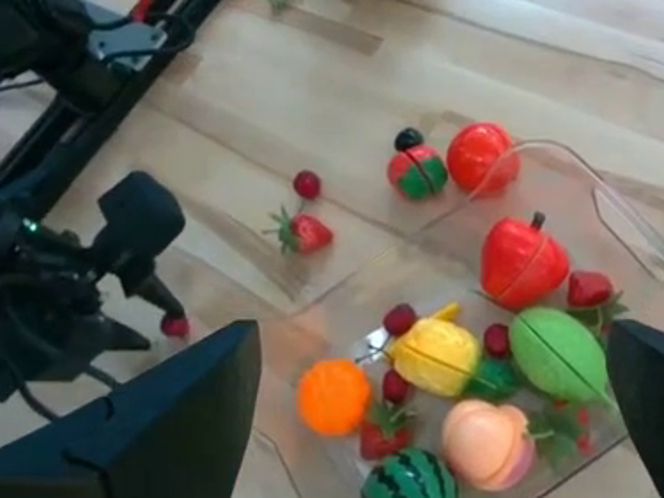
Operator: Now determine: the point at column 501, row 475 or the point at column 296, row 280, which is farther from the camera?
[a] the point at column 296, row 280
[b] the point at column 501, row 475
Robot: [a]
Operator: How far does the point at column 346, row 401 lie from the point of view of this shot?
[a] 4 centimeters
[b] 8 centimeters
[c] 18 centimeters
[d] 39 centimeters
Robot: [d]
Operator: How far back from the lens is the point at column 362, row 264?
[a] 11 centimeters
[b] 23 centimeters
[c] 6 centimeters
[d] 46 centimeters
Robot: [d]
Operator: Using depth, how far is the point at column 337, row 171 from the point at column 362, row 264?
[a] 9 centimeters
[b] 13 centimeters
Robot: [a]
